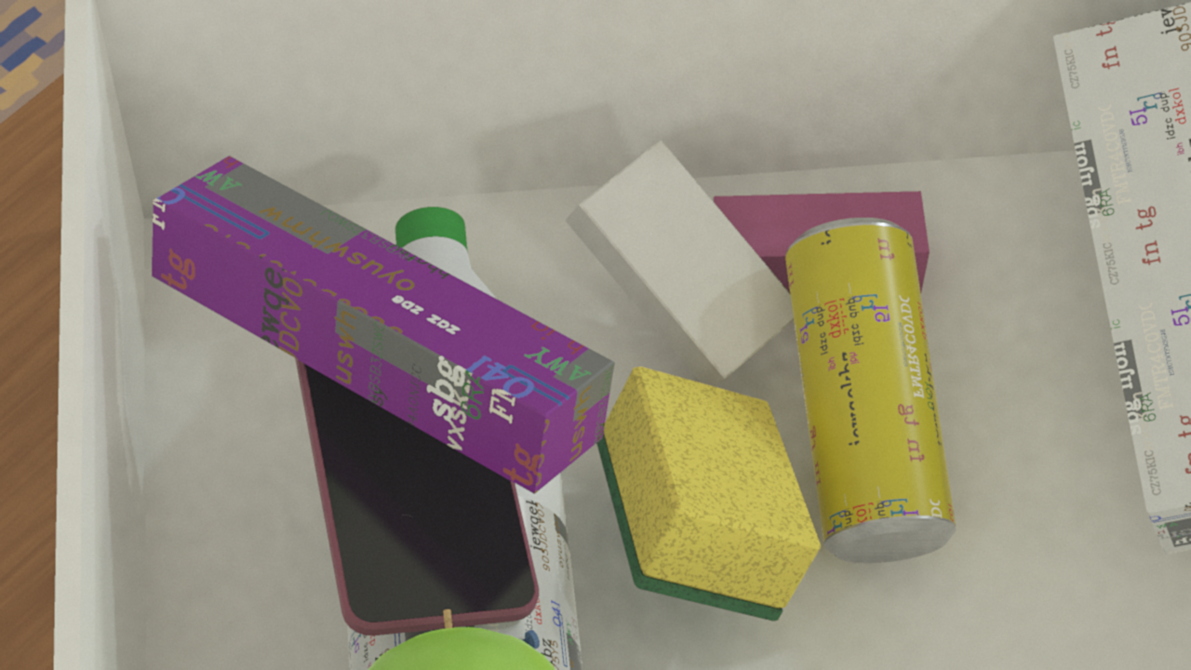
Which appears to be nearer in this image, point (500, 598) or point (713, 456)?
point (500, 598)

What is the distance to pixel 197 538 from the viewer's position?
106.1cm

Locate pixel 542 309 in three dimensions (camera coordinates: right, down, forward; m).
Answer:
(-0.023, -0.011, 1.126)

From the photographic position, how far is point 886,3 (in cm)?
108.0

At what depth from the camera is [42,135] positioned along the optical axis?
118.2 cm

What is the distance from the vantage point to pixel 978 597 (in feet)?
3.444

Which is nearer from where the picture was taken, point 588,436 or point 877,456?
point 588,436

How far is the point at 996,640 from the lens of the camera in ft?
3.408

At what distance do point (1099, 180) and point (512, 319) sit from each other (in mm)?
256

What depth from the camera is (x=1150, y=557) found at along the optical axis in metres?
1.061

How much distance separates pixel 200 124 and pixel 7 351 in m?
0.130

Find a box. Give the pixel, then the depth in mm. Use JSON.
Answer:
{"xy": [382, 322], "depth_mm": 928}

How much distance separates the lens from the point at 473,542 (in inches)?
37.47

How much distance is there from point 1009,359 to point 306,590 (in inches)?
12.51

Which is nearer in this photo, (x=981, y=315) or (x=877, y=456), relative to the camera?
(x=877, y=456)

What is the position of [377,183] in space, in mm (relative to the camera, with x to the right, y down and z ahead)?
(-97, -67, 1147)

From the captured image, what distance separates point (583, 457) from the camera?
3.558 ft

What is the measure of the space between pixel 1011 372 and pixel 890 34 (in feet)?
0.506
